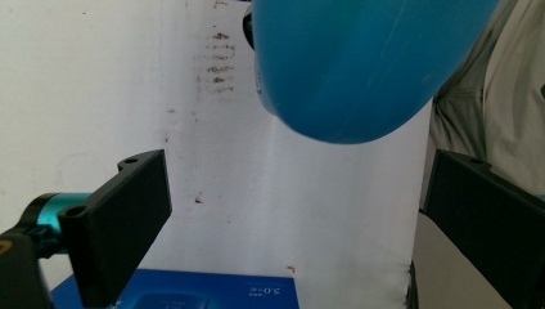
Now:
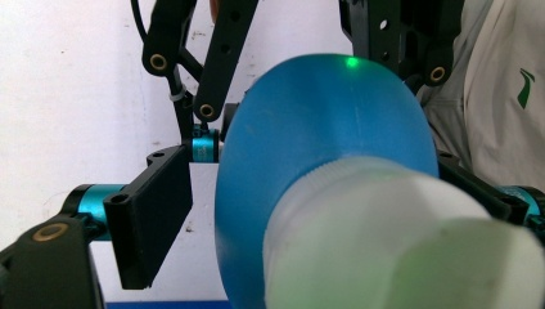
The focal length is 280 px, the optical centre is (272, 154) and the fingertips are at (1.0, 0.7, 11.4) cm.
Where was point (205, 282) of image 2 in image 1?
[211, 255]
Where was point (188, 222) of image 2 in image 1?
[198, 192]
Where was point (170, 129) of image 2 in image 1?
[186, 97]
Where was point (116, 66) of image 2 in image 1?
[136, 30]
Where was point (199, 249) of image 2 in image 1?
[207, 220]
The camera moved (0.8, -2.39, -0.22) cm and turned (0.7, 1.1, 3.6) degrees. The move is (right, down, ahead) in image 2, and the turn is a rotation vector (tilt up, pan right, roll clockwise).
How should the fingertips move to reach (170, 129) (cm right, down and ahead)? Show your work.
In image 1: (186, 97)
Lens distortion: small
Corrected for the turn = (186, 97) rotated by (-0.7, -1.1, -3.6) degrees = (177, 106)
Disparity in y = 106 - 129 = -23 px
Pixels from centre = 106 - 154 = -48 px
Depth = (focal length * move down - pixels from centre * move ahead) / disparity = (280 * (-2.39) - (-48) * (-0.22)) / (-23) = (-669.2 - 10.56) / (-23) = -679.76 / (-23) = 29.6 cm
Right of the camera = (x - centre x) * depth / focal length = (170 - 272) * 29.6 / 280 = -10.8 cm
Down from the camera = (y - centre y) * depth / focal length = (129 - 154) * 29.6 / 280 = -2.6 cm
Offset = (right, down, depth) - fingertips = (-10.8, -2.6, 29.6) - (1.0, 0.7, 11.4) = (-11.8, -3.3, 18.2) cm
Would closing now pinch that exact spot? no
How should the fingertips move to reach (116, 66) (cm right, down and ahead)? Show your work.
In image 1: (136, 30)
Lens distortion: small
Corrected for the turn = (136, 30) rotated by (-0.7, -1.1, -3.6) degrees = (123, 42)
Disparity in y = 42 - 66 = -24 px
Pixels from centre = 42 - 154 = -112 px
Depth = (focal length * move down - pixels from centre * move ahead) / disparity = (280 * (-2.39) - (-112) * (-0.22)) / (-24) = (-669.2 - 24.64) / (-24) = -693.84 / (-24) = 28.9 cm
Right of the camera: about -16.3 cm
Down from the camera: about -9.2 cm
Offset = (right, down, depth) - fingertips = (-16.3, -9.2, 28.9) - (1.0, 0.7, 11.4) = (-17.3, -9.9, 17.5) cm
Would closing now pinch that exact spot? no
